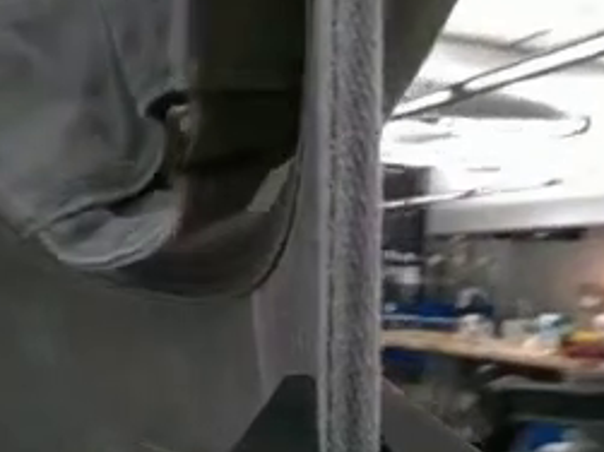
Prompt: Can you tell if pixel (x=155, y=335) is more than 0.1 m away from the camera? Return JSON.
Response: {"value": true}

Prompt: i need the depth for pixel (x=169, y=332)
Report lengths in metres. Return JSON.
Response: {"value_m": 0.16}

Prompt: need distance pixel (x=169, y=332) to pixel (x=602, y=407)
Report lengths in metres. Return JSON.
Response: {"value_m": 0.64}

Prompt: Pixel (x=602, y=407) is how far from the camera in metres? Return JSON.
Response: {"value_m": 0.71}

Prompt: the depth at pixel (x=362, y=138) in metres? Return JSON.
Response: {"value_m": 0.08}

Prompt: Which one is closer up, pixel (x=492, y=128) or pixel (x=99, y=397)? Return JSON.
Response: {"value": "pixel (x=99, y=397)"}

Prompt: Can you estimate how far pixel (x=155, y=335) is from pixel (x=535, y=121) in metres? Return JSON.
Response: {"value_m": 5.59}

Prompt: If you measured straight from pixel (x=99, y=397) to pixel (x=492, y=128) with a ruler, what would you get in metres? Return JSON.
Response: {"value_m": 5.56}

